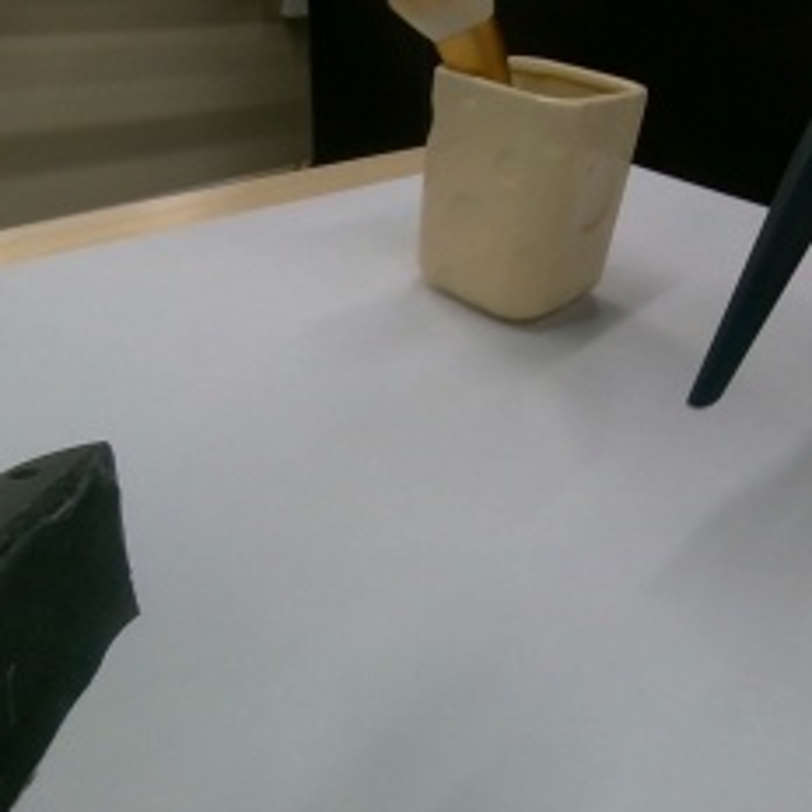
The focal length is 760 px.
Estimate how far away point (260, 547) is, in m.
0.243
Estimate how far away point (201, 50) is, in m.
1.526
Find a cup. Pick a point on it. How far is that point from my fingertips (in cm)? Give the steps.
Where the fingertips would meet: at (471, 471), depth ≈ 11.4 cm
Cup: at (533, 141), depth ≈ 32.6 cm
Forward = object depth - fingertip depth = 32.6 - 11.4 = 21.2 cm
Right of the fingertips ≈ 4.5 cm
Down from the fingertips ≈ -12.8 cm
Total distance = sqrt(forward^2 + right^2 + down^2) = sqrt(21.2^2 + 4.5^2 + (-12.8)^2) = 25.2 cm
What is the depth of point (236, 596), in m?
0.226
